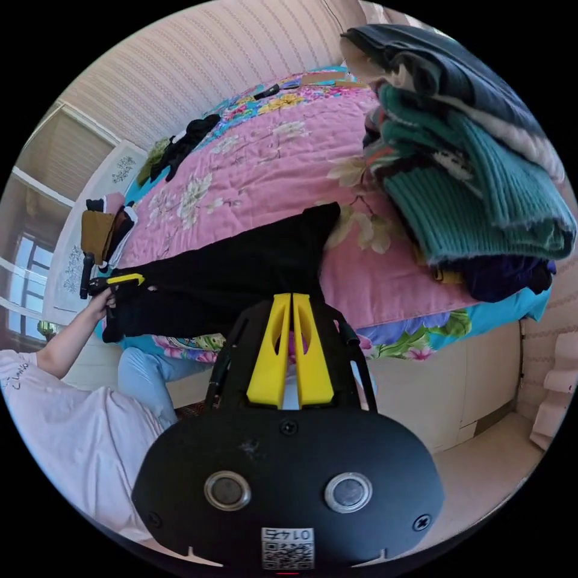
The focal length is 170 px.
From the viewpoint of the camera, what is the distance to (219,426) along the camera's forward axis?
0.043 metres

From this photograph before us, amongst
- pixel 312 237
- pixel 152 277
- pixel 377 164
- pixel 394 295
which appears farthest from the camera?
pixel 152 277

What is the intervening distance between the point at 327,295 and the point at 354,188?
0.206m

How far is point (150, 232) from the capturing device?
0.524 metres

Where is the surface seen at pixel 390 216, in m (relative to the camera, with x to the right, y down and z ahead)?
(0.159, -0.127, 0.228)

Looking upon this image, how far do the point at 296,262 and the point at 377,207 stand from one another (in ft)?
0.550

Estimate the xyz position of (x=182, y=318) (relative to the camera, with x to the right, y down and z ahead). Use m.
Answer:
(-0.253, 0.053, 0.343)

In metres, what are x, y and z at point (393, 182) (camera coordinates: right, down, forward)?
(0.100, -0.111, 0.126)

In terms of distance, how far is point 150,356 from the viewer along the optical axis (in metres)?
0.514

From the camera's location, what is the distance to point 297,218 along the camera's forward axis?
0.274 m

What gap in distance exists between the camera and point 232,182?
0.384 metres

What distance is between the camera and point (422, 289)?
0.662ft

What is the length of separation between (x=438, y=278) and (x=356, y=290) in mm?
126

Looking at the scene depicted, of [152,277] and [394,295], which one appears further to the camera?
[152,277]

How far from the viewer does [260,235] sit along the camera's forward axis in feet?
0.964

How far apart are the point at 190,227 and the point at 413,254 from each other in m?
0.517

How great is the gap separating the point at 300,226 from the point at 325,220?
4.3cm

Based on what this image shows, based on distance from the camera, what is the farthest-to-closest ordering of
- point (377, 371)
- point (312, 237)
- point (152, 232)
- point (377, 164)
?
1. point (377, 371)
2. point (152, 232)
3. point (312, 237)
4. point (377, 164)

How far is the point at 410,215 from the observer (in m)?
0.121

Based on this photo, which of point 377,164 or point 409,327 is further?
point 409,327

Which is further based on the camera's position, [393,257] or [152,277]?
[152,277]

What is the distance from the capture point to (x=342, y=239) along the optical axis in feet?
0.825

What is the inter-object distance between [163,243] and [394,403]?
48.14 inches
